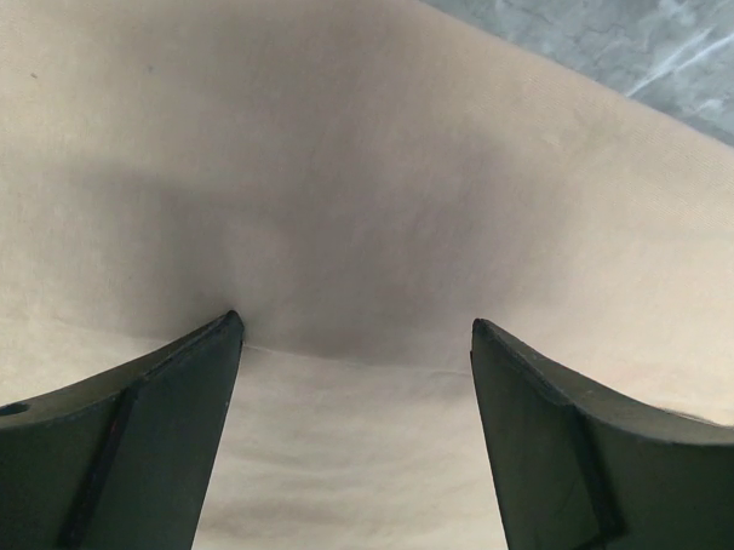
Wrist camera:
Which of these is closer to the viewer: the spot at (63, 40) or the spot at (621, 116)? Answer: The spot at (63, 40).
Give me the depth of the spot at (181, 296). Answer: 14.6 cm.
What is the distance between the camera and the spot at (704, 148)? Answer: 15.3 cm.
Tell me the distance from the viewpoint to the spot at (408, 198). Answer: 14.2 cm.
